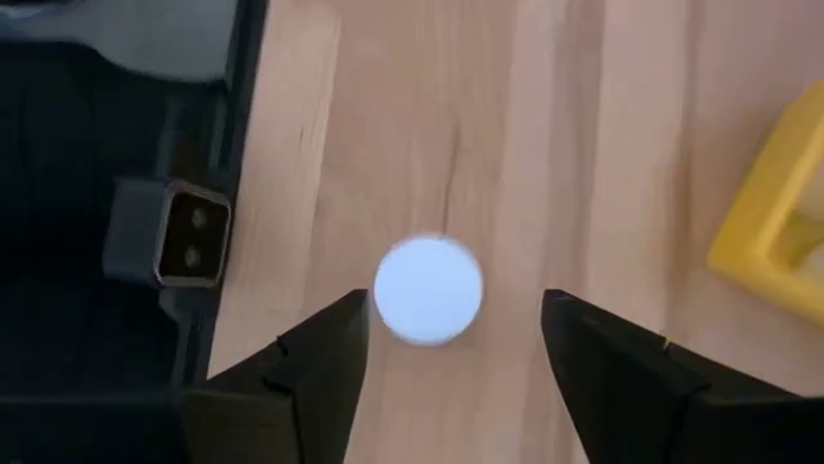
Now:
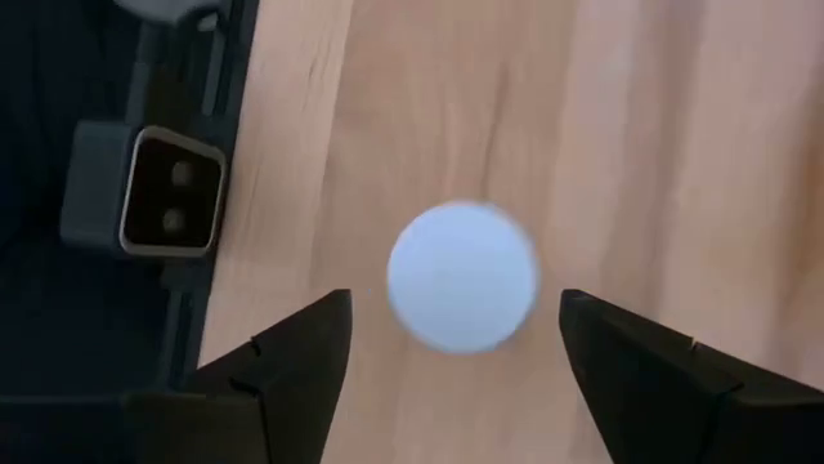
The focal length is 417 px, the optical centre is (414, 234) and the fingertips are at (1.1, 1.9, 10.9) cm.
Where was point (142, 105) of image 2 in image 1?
[168, 164]
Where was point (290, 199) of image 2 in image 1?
[285, 237]
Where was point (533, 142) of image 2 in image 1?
[481, 185]
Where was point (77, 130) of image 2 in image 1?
[118, 186]
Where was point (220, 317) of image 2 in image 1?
[227, 336]
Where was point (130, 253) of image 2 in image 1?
[162, 283]
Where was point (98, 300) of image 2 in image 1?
[111, 328]
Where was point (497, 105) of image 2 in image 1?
[452, 157]
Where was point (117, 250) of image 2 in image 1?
[152, 281]
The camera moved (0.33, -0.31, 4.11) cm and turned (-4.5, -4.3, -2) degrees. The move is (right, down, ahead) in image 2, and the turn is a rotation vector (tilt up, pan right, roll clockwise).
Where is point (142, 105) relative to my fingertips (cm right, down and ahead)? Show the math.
Match in image 1: (168, 164)
Lens distortion: small
Corrected for the turn = (168, 164) rotated by (4.5, 4.3, 2) degrees = (208, 125)
Shift in x = 208 - 142 = 66 px
Pixels from centre = 208 - 414 = -206 px
Depth = (focal length * move right - pixels from centre * move ahead) / shift = (417 * 0.33 - (-206) * 4.11) / 66 = (137.61 - (-846.66)) / 66 = 984.27 / 66 = 14.9 cm
Right of the camera = (x - centre x) * depth / focal length = (142 - 414) * 14.9 / 417 = -9.7 cm
Down from the camera = (y - centre y) * depth / focal length = (105 - 234) * 14.9 / 417 = -4.6 cm
From the fingertips = (right, down, depth) - fingertips = (-9.7, -4.6, 14.9) - (1.1, 1.9, 10.9) = (-10.8, -6.5, 4.0) cm
Would closing now pinch that exact spot? no
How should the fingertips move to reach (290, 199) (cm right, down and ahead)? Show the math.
Match in image 1: (285, 237)
Lens distortion: small
Corrected for the turn = (285, 237) rotated by (4.5, 4.3, 2) degrees = (319, 201)
Shift in x = 319 - 290 = 29 px
Pixels from centre = 319 - 414 = -95 px
Depth = (focal length * move right - pixels from centre * move ahead) / shift = (417 * 0.33 - (-95) * 4.11) / 29 = (137.61 - (-390.45)) / 29 = 528.06 / 29 = 18.2 cm
Right of the camera = (x - centre x) * depth / focal length = (290 - 414) * 18.2 / 417 = -5.4 cm
Down from the camera = (y - centre y) * depth / focal length = (199 - 234) * 18.2 / 417 = -1.5 cm
From the fingertips = (right, down, depth) - fingertips = (-5.4, -1.5, 18.2) - (1.1, 1.9, 10.9) = (-6.5, -3.4, 7.3) cm
Would closing now pinch that exact spot? no
